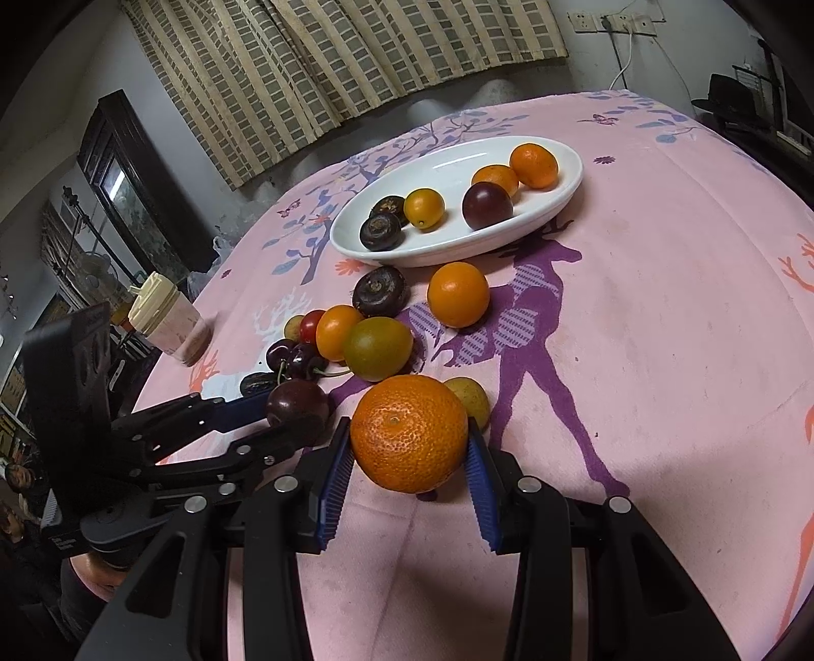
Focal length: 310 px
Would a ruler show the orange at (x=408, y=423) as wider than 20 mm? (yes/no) yes
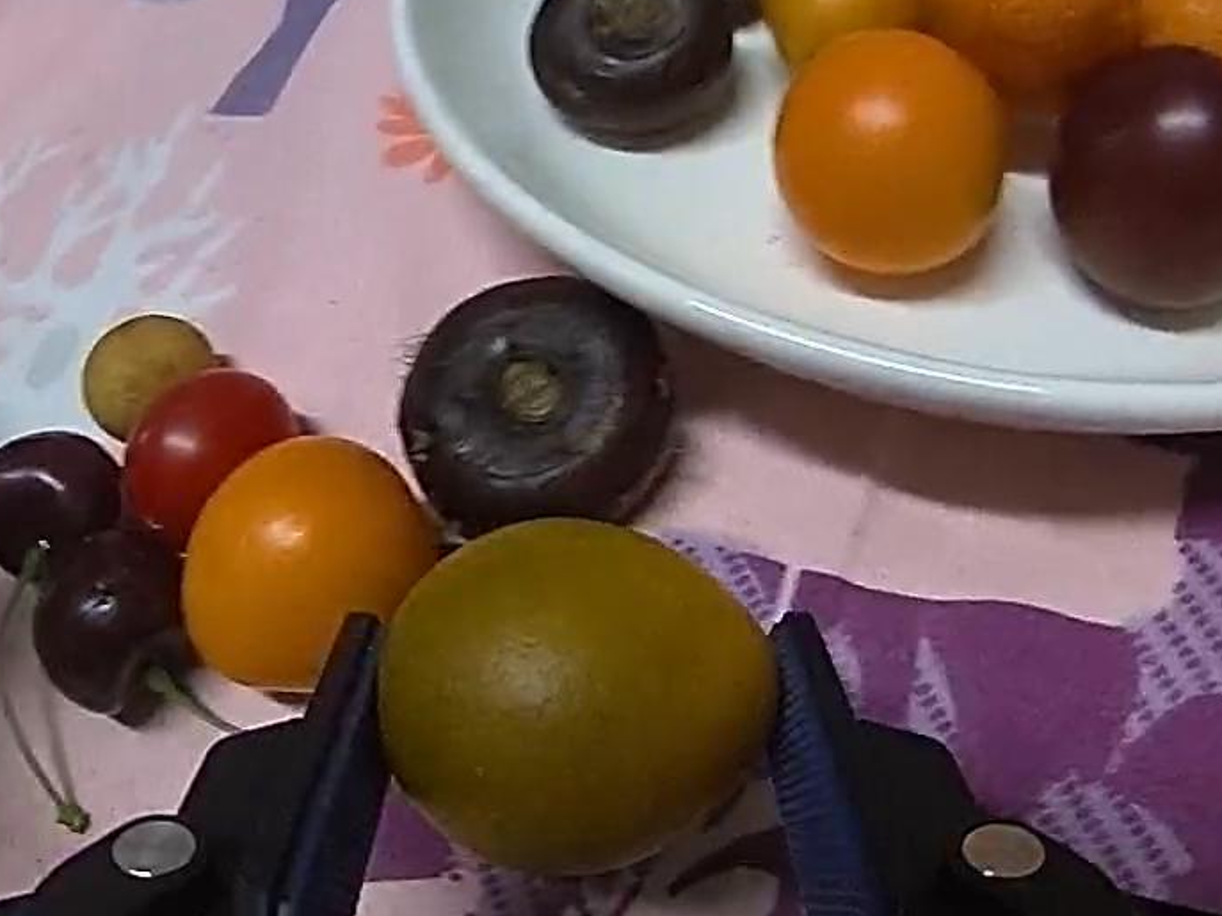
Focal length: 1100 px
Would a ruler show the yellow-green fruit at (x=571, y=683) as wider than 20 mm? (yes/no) yes
